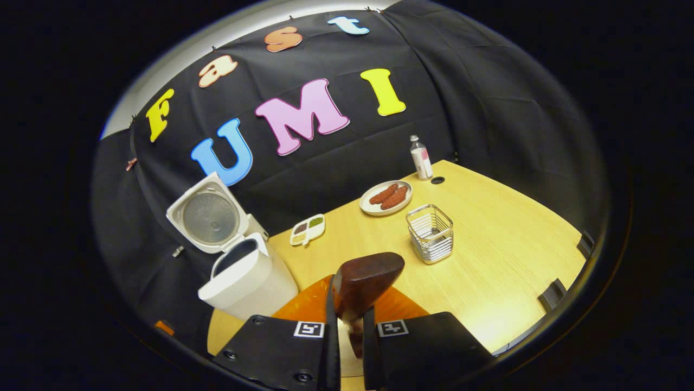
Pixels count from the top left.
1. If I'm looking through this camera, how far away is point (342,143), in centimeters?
Roughly 76.7 centimeters
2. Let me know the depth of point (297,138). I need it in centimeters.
Roughly 71.2 centimeters
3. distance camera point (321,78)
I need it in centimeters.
Roughly 60.8 centimeters
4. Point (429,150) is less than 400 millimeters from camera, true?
Nope
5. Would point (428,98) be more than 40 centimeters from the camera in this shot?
Yep
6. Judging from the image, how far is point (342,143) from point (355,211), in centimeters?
Roughly 36.5 centimeters
